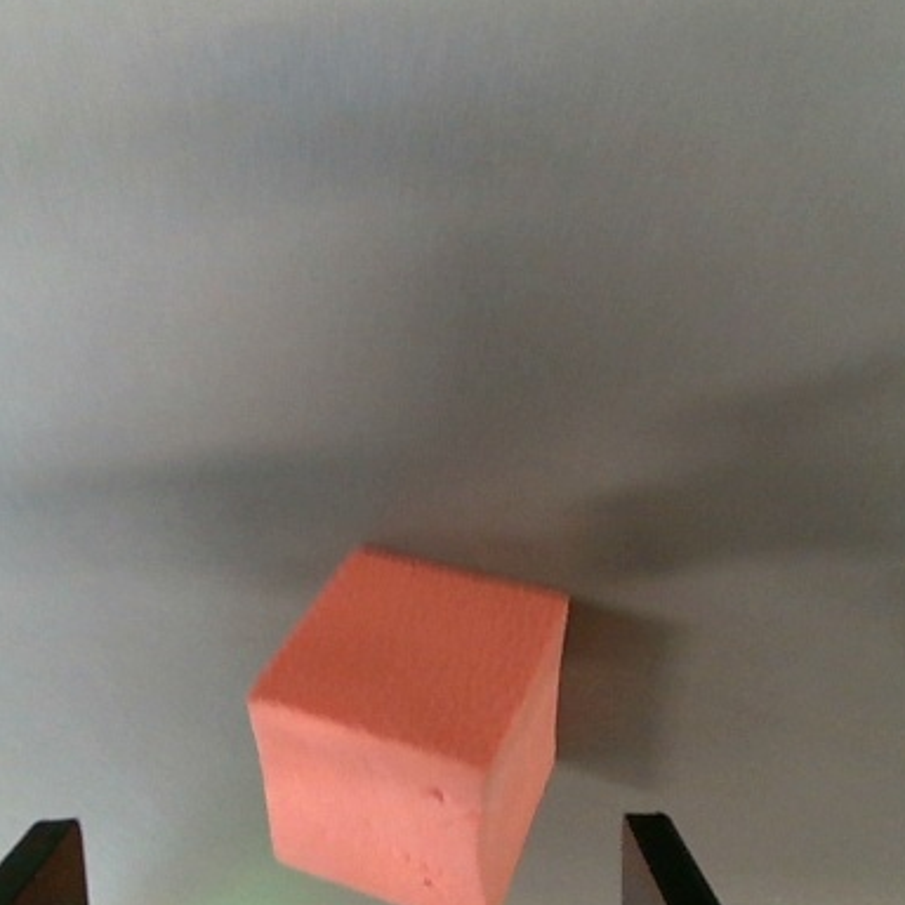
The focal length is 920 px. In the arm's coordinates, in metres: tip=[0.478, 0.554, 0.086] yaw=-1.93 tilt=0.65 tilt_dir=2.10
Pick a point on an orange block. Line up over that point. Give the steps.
Orange block: at (411, 734)
Going straight down, the gripper lands at: (525, 550)
Error right in the image ~ -0.003 m
Error up in the image ~ -0.009 m
Image right, in the arm's axes = (cos(yaw), sin(yaw)) = (cos(-1.93), sin(-1.93)) = (-0.352, -0.936)
Image up, in the arm's axes = (-sin(yaw), cos(yaw)) = (0.936, -0.352)
Move = error right * image right + error up * image up = -0.003 * (-0.352, -0.936) + (-0.009) * (0.936, -0.352) = (-0.007, 0.006) m
New position = tip + move = (0.478, 0.554) + (-0.007, 0.006) = (0.471, 0.560) m
Length of the move = sqrt((-0.007)**2 + 0.006**2) = 0.009 m
Lined up already (within 0.02 m)? 0.009 < 0.02, so yes
